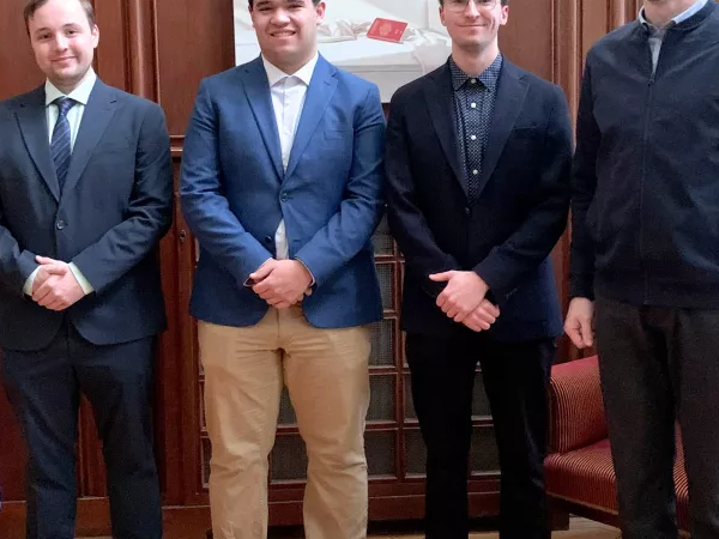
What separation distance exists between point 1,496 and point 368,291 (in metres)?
1.47

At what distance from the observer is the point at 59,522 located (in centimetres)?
245

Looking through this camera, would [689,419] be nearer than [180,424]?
Yes

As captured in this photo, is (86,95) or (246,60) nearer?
(86,95)

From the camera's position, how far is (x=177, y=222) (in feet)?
9.49

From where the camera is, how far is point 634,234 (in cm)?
192

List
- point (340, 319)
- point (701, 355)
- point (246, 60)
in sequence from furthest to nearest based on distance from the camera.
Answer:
point (246, 60)
point (340, 319)
point (701, 355)

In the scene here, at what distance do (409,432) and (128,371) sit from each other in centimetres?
102

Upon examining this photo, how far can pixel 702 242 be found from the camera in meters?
1.85

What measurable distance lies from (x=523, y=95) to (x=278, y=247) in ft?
2.16

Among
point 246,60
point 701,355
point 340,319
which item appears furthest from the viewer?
point 246,60

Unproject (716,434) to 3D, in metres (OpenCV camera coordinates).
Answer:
(0.71, 0.33, 1.89)

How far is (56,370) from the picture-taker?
2361 millimetres

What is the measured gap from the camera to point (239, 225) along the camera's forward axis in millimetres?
2212

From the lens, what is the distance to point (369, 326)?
2.35 m

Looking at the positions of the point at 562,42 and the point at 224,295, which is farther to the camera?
the point at 562,42

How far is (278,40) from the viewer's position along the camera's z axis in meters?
2.24

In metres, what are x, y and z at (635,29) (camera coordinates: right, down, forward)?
(0.58, -0.50, 1.98)

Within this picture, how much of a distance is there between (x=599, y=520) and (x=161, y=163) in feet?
4.64

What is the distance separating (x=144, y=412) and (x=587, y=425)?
1.16 metres

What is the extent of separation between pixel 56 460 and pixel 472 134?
4.23ft

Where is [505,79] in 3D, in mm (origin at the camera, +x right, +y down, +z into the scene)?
(330, -430, 2172)

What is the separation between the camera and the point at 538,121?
214cm
